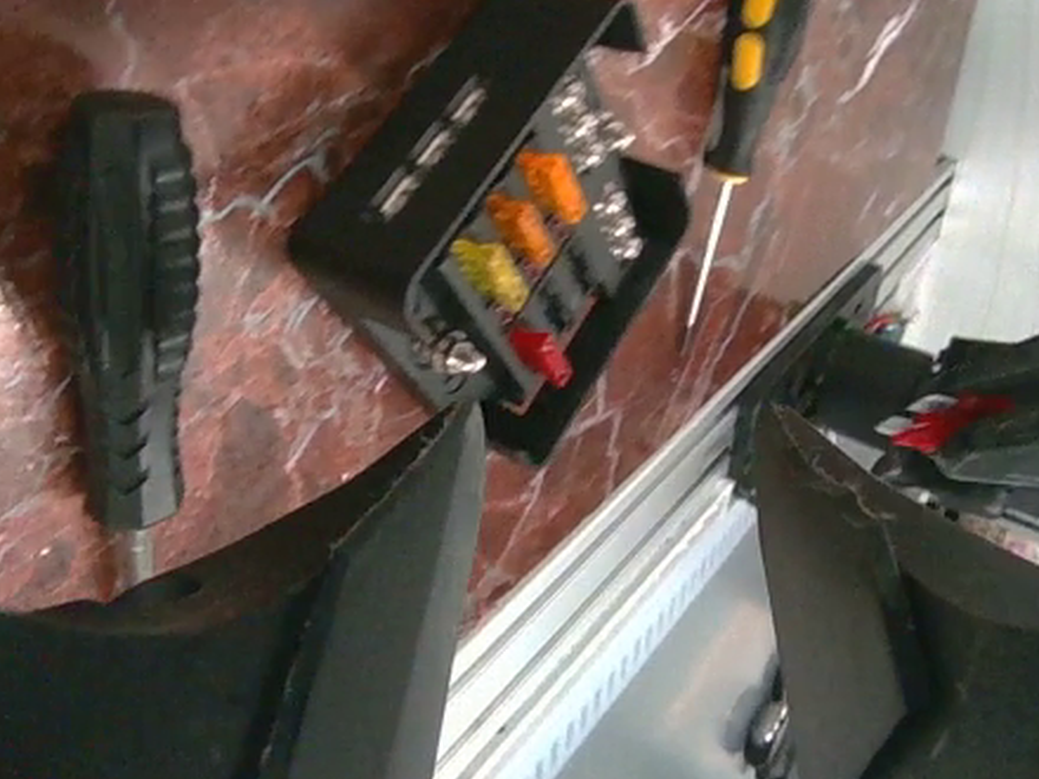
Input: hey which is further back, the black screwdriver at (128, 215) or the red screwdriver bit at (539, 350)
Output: Ranking the black screwdriver at (128, 215) and the red screwdriver bit at (539, 350) by depth, the farther comes out as the red screwdriver bit.
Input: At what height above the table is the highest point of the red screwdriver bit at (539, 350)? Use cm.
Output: Measured up from the table, the highest point of the red screwdriver bit at (539, 350) is at 3.2 cm.
